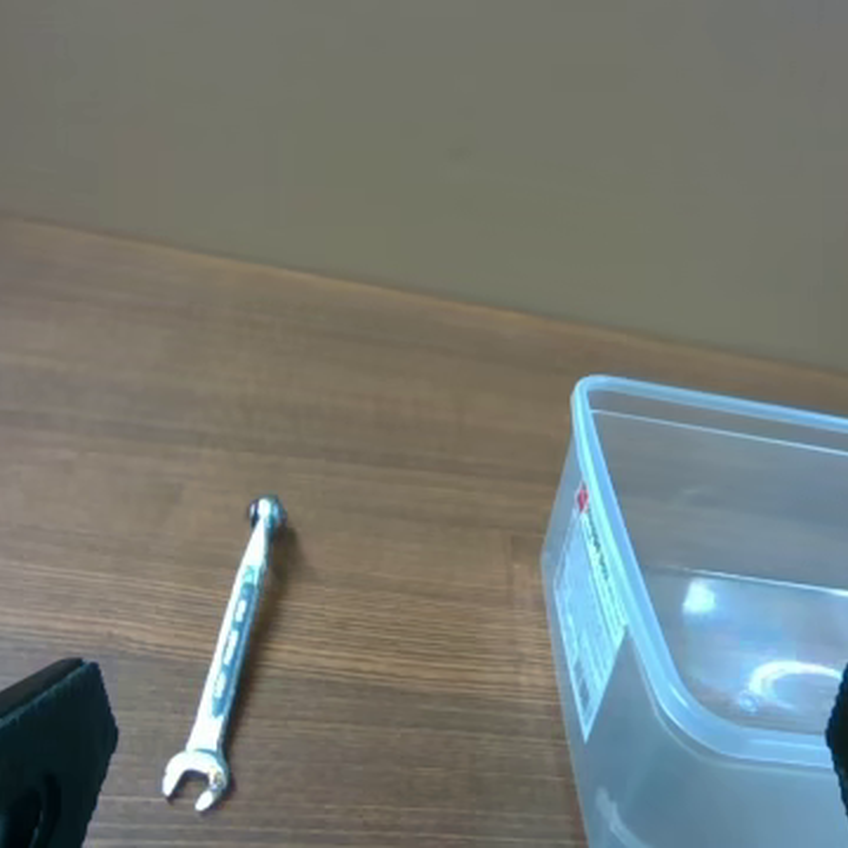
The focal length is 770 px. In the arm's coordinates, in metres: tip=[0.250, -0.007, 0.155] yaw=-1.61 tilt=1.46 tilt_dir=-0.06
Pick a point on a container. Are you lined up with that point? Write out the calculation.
Container: at (783, 542)
Going straight down, the gripper lands: below the picture
Error right in the picture ≈ 0.187 m
Error up in the picture ≈ 0.229 m
Picture right, in the arm's axes = (cos(yaw), sin(yaw)) = (cos(-1.61), sin(-1.61)) = (-0.039, -0.999)
Picture up, in the arm's axes = (-sin(yaw), cos(yaw)) = (0.999, -0.039)
Move = error right × picture right + error up × picture up = 0.187 × (-0.039, -0.999) + 0.229 × (0.999, -0.039) = (0.221, -0.196) m
New position = tip + move = (0.250, -0.007) + (0.221, -0.196) = (0.471, -0.203) m
Distance to move = √(0.221² + (-0.196)²) = 0.295 m
Lined up (within 0.02 m)? 0.295 ≥ 0.02, so no
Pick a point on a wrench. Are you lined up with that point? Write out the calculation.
Wrench: at (201, 757)
Going straight down, the gripper lands: below the picture
Error right in the picture ≈ -0.054 m
Error up in the picture ≈ 0.088 m
Picture right, in the arm's axes = (cos(yaw), sin(yaw)) = (cos(-1.61), sin(-1.61)) = (-0.039, -0.999)
Picture up, in the arm's axes = (-sin(yaw), cos(yaw)) = (0.999, -0.039)
Move = error right × picture right + error up × picture up = -0.054 × (-0.039, -0.999) + 0.088 × (0.999, -0.039) = (0.090, 0.051) m
New position = tip + move = (0.250, -0.007) + (0.090, 0.051) = (0.340, 0.044) m
Distance to move = √(0.090² + 0.051²) = 0.103 m
Lined up (within 0.02 m)? 0.103 ≥ 0.02, so no
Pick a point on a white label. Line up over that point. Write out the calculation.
White label: at (594, 625)
Going straight down, the gripper lands: below the picture
Error right in the picture ≈ 0.064 m
Error up in the picture ≈ 0.119 m
Picture right, in the arm's axes = (cos(yaw), sin(yaw)) = (cos(-1.61), sin(-1.61)) = (-0.039, -0.999)
Picture up, in the arm's axes = (-sin(yaw), cos(yaw)) = (0.999, -0.039)
Move = error right × picture right + error up × picture up = 0.064 × (-0.039, -0.999) + 0.119 × (0.999, -0.039) = (0.116, -0.069) m
New position = tip + move = (0.250, -0.007) + (0.116, -0.069) = (0.366, -0.076) m
Distance to move = √(0.116² + (-0.069)²) = 0.135 m
Lined up before moving (within 0.02 m)? 0.135 ≥ 0.02, so no
